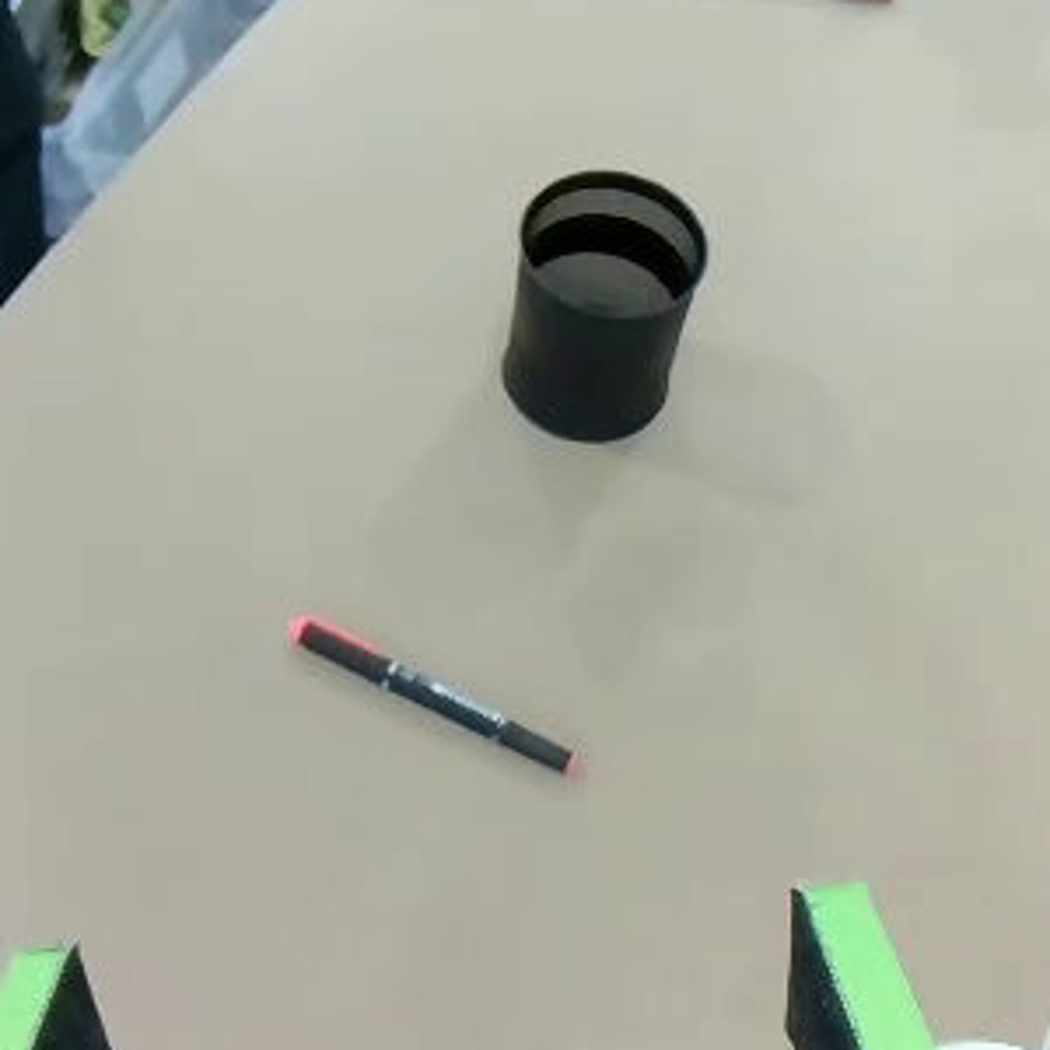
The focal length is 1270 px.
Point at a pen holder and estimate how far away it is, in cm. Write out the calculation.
Location: (610, 246)
Opposite edges: (556, 435), (632, 177)
Size in pixels = √((632 − 556)² + (435 − 177)²) = 269 px
Physical size ≈ 12.6 cm
Depth = focal length × physical size / size in pixels = 1270 × 12.6 / 269 = 59.5 cm
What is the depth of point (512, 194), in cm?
66.8
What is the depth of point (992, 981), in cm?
49.3
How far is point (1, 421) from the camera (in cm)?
60.0
